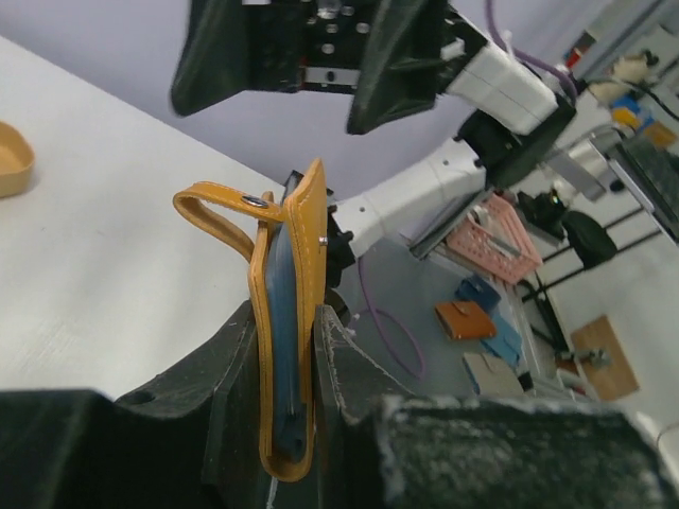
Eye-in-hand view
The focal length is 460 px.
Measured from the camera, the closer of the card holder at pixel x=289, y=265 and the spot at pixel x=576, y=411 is the spot at pixel x=576, y=411.
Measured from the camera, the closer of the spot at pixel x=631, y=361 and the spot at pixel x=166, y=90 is the spot at pixel x=166, y=90.
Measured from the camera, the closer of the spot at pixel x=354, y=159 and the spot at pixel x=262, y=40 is the spot at pixel x=262, y=40.
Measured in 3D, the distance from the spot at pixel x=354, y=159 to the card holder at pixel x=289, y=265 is 30.4 inches.
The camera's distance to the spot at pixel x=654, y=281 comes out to 100.2 inches.
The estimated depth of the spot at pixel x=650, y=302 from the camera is 98.9 inches.
